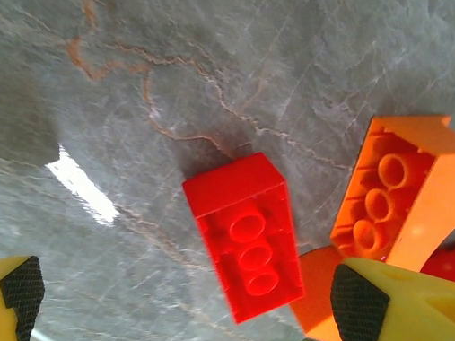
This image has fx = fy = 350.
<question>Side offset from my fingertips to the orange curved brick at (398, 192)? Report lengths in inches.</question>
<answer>3.1 in to the right</answer>
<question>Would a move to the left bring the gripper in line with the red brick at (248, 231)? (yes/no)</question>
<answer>no</answer>
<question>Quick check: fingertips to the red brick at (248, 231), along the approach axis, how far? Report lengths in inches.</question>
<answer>1.1 in</answer>
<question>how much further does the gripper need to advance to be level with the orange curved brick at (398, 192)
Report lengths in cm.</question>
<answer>4.1 cm</answer>
